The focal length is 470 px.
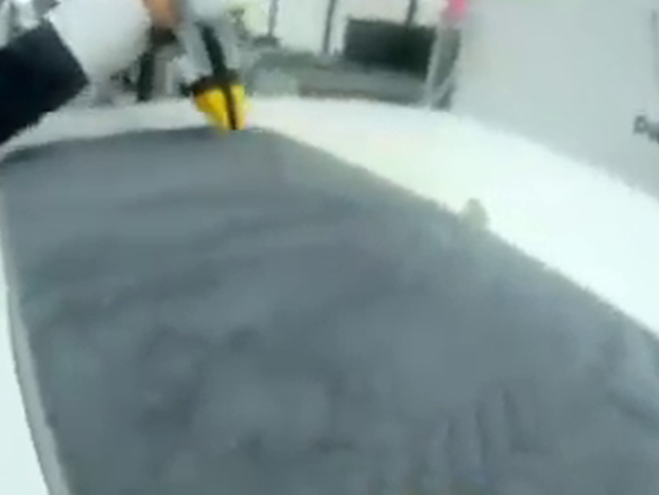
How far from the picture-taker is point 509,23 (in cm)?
260.9

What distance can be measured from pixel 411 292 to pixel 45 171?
35.1 cm

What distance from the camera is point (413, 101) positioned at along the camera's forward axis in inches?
117.32

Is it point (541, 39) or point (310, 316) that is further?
point (541, 39)

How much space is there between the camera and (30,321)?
0.187 m

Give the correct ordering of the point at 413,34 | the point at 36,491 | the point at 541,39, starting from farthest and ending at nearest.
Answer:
the point at 413,34
the point at 541,39
the point at 36,491

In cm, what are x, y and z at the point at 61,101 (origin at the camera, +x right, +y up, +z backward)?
(-26.9, 16.3, -41.8)

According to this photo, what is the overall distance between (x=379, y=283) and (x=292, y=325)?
66mm

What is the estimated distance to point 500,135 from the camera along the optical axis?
3.416ft

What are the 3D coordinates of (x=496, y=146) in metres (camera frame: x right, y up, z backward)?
(0.307, 0.199, -0.842)

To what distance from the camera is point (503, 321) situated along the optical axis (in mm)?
242

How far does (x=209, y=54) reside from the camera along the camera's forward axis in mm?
483

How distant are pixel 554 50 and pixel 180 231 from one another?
113.68 inches

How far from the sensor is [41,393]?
149 millimetres

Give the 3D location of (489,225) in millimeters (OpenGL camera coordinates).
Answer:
(138, 23, -399)

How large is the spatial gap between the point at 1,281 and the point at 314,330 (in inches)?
6.90

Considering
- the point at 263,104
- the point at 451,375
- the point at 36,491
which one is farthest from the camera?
the point at 263,104

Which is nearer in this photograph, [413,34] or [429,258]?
[429,258]

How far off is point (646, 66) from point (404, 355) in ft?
9.273

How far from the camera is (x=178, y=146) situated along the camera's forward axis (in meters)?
0.482

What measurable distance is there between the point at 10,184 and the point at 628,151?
283.2 cm

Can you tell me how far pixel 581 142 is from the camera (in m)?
2.513

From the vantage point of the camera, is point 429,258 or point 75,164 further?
point 75,164
